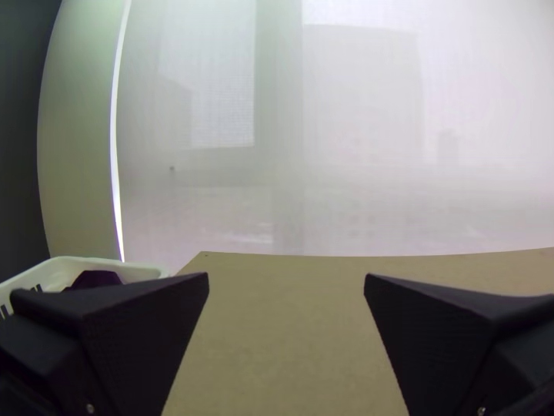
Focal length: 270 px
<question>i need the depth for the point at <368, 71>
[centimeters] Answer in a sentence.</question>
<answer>From the viewpoint of this photo, the point at <368, 71> is 57.3 cm away.</answer>
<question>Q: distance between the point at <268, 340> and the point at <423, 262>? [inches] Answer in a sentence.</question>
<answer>As the crow flies, the point at <268, 340> to the point at <423, 262> is 13.0 in.</answer>
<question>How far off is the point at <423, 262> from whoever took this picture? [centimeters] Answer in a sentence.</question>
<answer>The range from the camera to the point at <423, 262> is 42.9 cm.</answer>
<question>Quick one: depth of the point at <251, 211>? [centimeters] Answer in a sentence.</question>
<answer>From the lens, the point at <251, 211> is about 68.7 cm away.</answer>
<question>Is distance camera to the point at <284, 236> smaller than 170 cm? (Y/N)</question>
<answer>Y</answer>
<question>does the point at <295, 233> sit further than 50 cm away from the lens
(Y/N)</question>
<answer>Y</answer>
